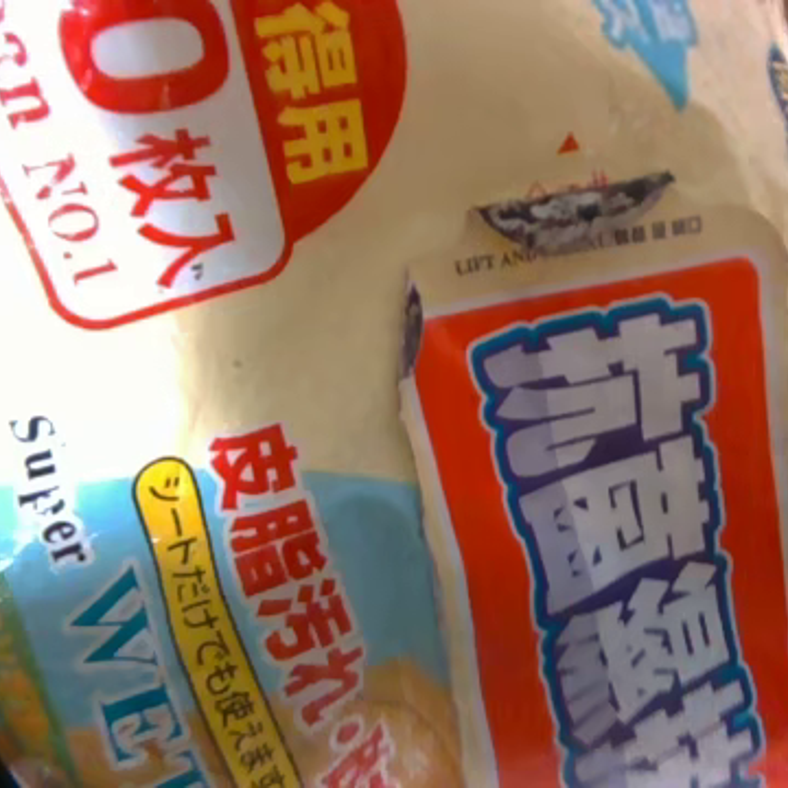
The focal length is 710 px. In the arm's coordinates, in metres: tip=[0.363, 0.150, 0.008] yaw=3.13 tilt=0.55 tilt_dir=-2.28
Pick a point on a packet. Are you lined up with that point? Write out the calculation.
Packet: pixel (106, 342)
Going straight down, the gripper lands at: (460, 651)
Gap right in the image: about -0.041 m
Gap up in the image: about 0.040 m
Image right, in the arm's axes = (cos(yaw), sin(yaw)) = (cos(3.13), sin(3.13)) = (-1.000, 0.012)
Image up, in the arm's axes = (-sin(yaw), cos(yaw)) = (-0.012, -1.000)
Move = gap right * image right + gap up * image up = -0.041 * (-1.000, 0.012) + 0.040 * (-0.012, -1.000) = (0.041, -0.040) m
Target = tip + move = (0.363, 0.150) + (0.041, -0.040) = (0.404, 0.110) m
Distance to move = sqrt(0.041^2 + (-0.040)^2) = 0.057 m
Lined up (within 0.02 m)? 0.057 >= 0.02, so no
